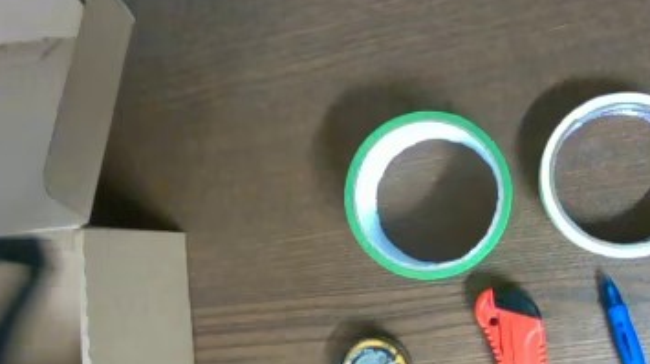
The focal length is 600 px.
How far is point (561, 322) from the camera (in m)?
0.348
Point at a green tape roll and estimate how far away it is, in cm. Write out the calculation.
Pixel: (429, 125)
Edges: (369, 254), (487, 136)
Size in the image = √((487 − 369)² + (254 − 136)²) = 167 px
Actual size ≈ 8.8 cm
Distance = focal length × actual size / size in the image = 600 × 8.8 / 167 = 31.6 cm
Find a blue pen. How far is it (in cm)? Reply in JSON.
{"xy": [625, 335], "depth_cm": 33.3}
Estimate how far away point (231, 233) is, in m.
0.387
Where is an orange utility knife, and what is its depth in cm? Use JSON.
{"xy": [506, 310], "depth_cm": 33.9}
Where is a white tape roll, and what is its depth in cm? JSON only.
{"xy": [636, 105], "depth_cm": 32.9}
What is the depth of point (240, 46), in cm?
39.3
